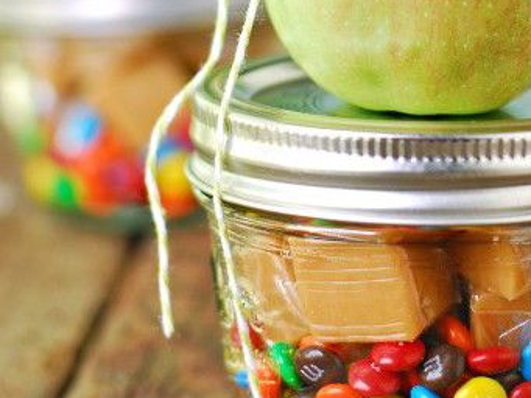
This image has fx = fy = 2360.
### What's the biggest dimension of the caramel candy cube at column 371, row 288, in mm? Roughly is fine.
27 millimeters

